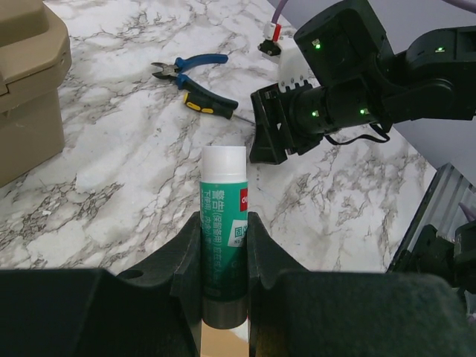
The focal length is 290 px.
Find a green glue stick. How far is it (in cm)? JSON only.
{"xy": [224, 184], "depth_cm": 10.9}
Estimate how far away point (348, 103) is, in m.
0.31
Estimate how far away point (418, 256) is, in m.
0.52
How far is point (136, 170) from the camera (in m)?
0.40
